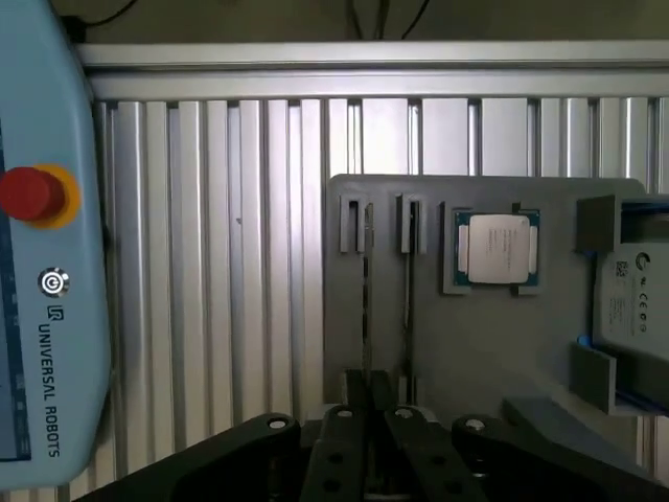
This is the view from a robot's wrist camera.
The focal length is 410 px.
Can you tell how far pixel column 660, row 169 is from the camera (centimeters)? -> 27.3 cm
Distance of pixel column 538, row 46 from the lens (centimeters)? -> 27.0 cm
What distance separates the grey holder near column 482, row 356 from the camera (centimeters)? -> 26.7 cm
Is the ram near column 366, row 314 in excess of 60 cm from the lens? -> no
How far is pixel column 86, row 403 from me, looking through this camera (centimeters)? -> 24.1 cm
Tell me how far into the scene pixel column 548, row 51 sits, measured from the camera. Measure in centimeters. -> 27.0 cm
